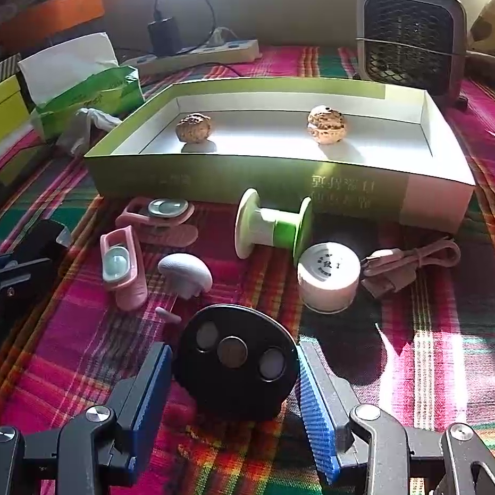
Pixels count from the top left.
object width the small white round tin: 25 mm
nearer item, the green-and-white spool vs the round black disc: The round black disc
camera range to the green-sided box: 169 mm
